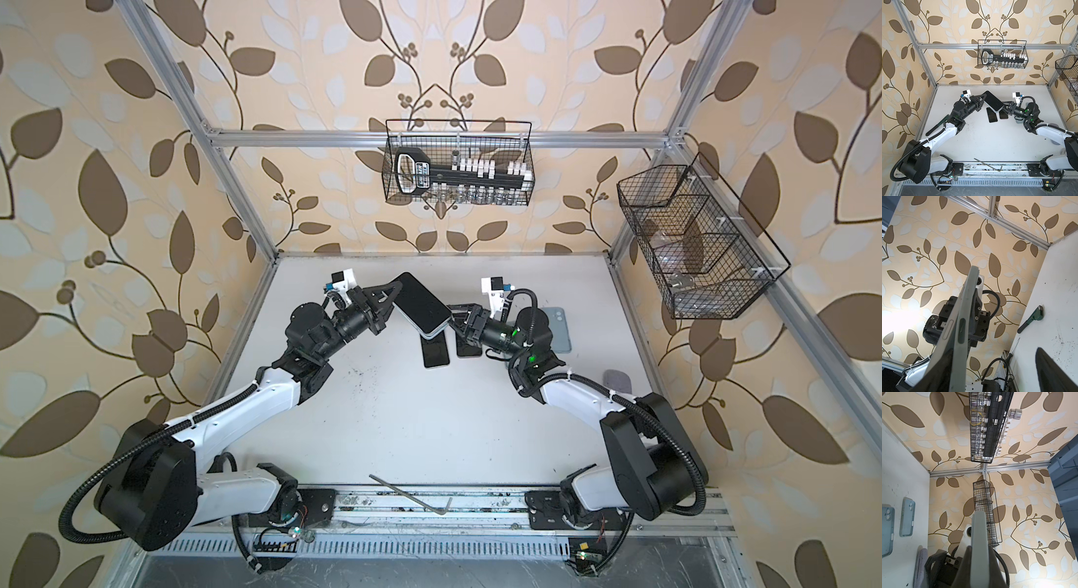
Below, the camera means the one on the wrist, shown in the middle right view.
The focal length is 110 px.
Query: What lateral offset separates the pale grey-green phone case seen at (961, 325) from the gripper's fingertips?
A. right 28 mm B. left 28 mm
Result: B. left 28 mm
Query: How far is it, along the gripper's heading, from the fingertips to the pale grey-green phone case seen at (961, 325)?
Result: 10 mm
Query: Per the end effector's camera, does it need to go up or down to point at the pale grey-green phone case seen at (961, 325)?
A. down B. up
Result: B. up
